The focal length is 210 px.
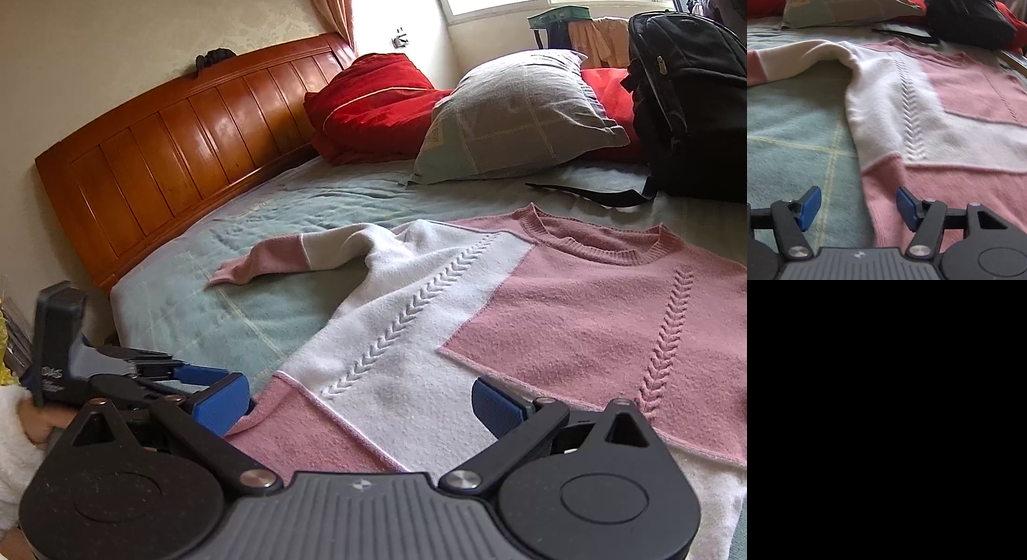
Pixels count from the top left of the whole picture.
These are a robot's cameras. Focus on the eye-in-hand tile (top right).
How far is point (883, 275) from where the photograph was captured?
0.160ft

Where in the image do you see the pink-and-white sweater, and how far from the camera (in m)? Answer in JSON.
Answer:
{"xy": [953, 122], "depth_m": 0.280}

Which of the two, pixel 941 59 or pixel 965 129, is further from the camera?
pixel 941 59

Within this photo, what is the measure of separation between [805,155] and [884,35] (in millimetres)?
468

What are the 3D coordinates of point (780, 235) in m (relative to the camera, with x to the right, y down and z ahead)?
(-0.038, 0.036, 0.063)

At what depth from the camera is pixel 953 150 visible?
239 mm

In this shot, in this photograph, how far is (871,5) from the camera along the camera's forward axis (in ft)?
1.762

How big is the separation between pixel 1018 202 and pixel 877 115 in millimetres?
209

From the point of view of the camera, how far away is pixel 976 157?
0.793ft

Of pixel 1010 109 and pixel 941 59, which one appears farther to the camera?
pixel 941 59

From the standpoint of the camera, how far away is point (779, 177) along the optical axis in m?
0.172

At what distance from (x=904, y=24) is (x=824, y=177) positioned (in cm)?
67.6

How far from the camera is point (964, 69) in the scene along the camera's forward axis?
17.77 inches

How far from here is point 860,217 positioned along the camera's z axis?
0.548 ft

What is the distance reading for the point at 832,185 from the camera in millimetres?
182

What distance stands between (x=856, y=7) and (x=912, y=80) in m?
0.380

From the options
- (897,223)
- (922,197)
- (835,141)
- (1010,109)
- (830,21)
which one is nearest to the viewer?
(897,223)

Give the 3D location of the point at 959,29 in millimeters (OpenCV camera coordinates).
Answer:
(243, -352, 570)
